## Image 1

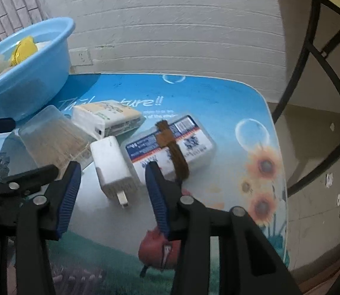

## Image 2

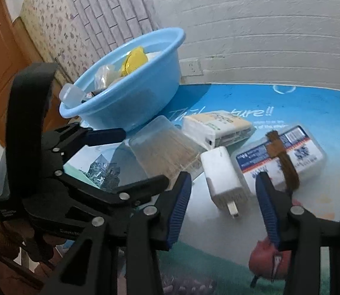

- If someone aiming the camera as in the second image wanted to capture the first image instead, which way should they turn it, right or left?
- Right.
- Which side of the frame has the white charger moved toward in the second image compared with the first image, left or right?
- Right.
